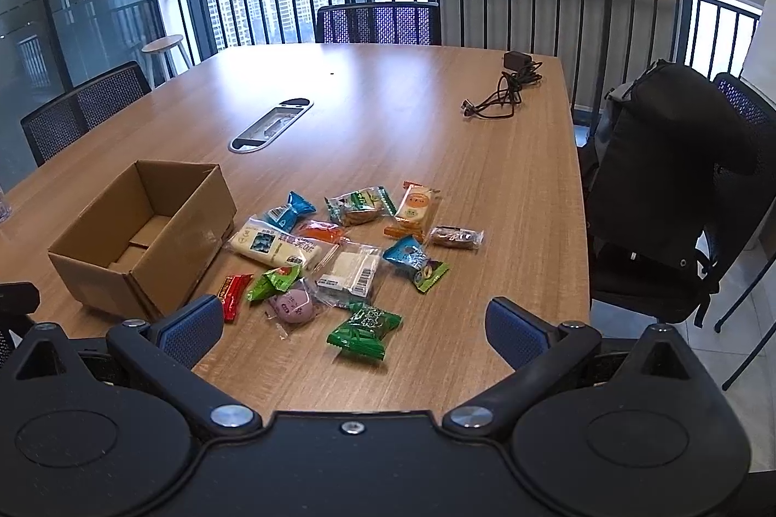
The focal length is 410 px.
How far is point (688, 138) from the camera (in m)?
0.529
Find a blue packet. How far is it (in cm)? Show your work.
Position in the image: (406, 255)
Endpoints: (395, 243), (436, 281)
Apparent size = sqrt((436 - 395)**2 + (281 - 243)**2) = 56 px
Actual size ~ 6.2 cm
Depth = focal length * actual size / apparent size = 410 * 6.2 / 56 = 45.4 cm
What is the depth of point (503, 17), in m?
1.696
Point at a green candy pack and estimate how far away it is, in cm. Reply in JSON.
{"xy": [361, 334], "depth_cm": 35.8}
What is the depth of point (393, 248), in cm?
45.0
